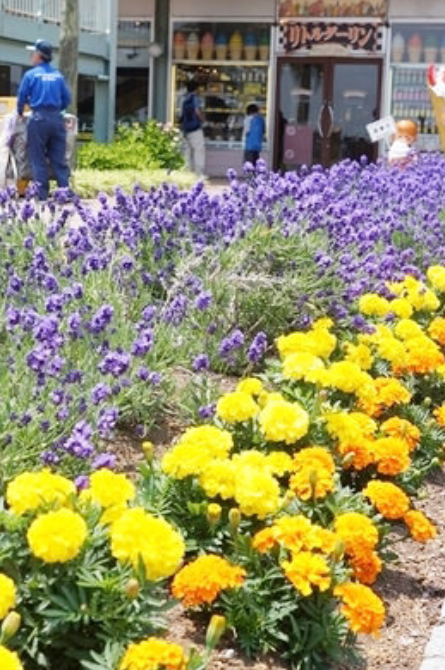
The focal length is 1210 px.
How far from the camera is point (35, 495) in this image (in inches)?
99.8

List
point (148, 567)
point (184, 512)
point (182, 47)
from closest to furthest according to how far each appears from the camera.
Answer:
point (148, 567), point (184, 512), point (182, 47)

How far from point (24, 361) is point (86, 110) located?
20.5 m

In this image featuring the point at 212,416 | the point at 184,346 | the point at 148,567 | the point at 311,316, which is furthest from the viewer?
the point at 311,316

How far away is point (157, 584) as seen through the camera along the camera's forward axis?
8.50 feet

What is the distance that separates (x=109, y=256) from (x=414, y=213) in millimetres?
3263

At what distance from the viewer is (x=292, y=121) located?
2376 cm

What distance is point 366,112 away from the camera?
76.8 ft

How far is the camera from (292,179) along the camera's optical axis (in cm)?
697

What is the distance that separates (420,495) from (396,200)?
168 inches

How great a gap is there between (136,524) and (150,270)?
321 cm

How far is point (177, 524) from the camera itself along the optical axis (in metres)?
3.05

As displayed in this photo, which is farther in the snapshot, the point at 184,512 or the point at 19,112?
the point at 19,112

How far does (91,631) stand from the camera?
2444mm

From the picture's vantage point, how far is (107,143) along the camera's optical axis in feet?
66.9

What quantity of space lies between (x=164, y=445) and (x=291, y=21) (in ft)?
66.7

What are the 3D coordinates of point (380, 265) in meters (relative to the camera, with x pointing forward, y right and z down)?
(6.02, 0.78, -0.35)

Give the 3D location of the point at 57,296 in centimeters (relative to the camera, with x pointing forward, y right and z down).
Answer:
(406, -56, -13)

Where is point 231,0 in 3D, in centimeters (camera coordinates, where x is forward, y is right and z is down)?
(2357, 17, -656)

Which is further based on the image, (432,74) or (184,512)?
(432,74)

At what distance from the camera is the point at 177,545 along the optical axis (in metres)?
2.43

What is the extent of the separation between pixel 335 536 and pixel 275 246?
2.96 m

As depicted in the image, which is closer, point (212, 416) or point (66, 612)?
point (66, 612)
